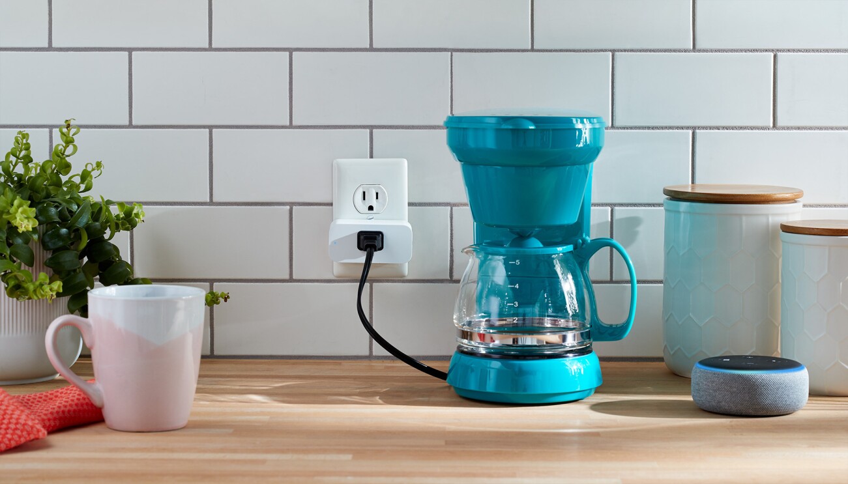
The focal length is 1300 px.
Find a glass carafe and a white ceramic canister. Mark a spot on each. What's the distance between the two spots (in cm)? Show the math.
Glass carafe: pixel (532, 301), depth ≈ 120.3 cm
White ceramic canister: pixel (723, 270), depth ≈ 121.5 cm
Gap across the image ≈ 18.3 cm
Depth gap = 121.5 - 120.3 = 1.2 cm
Total distance = sqrt(gap across the image^2 + depth gap^2) = sqrt(18.3^2 + 1.2^2) = 18.3 cm
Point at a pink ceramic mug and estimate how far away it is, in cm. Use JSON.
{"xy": [139, 354], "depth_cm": 103.7}
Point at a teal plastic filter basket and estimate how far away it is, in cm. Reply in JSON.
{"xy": [526, 165], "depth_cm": 112.4}
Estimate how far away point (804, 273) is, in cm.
116.6
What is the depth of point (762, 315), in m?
1.221
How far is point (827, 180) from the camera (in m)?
1.319
